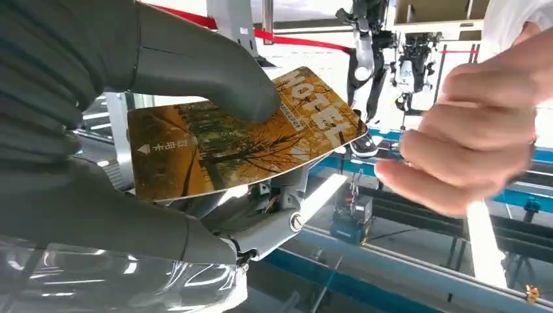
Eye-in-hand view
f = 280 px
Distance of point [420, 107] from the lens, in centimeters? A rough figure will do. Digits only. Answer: 700
